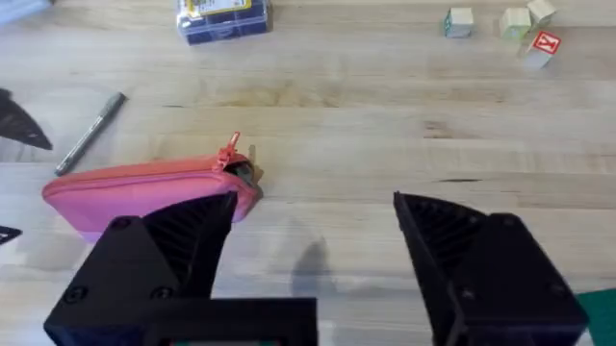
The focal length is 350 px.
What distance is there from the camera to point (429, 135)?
18.68 inches

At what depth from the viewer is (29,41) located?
1.853 ft

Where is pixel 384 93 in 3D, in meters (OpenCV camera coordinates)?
(0.102, -0.106, 0.499)

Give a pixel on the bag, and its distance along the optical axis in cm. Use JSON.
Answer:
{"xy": [144, 187], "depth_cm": 38.1}

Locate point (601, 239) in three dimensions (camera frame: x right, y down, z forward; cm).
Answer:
(34.4, 8.6, 41.9)

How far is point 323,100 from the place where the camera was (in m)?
0.501

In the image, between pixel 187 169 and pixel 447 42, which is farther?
pixel 447 42

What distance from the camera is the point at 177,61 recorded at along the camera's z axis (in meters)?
0.537

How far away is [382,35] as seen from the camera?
0.532 m

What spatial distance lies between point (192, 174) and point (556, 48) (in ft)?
1.628

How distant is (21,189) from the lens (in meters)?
0.482

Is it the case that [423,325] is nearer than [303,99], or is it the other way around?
[423,325]

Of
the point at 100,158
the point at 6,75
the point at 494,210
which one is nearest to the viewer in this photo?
the point at 494,210

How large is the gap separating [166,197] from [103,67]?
0.290m

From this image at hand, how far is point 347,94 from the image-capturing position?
19.76 inches

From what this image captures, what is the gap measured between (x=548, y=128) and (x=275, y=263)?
1.309 feet

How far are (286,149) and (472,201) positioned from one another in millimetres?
249

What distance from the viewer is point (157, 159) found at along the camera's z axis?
48.6 centimetres
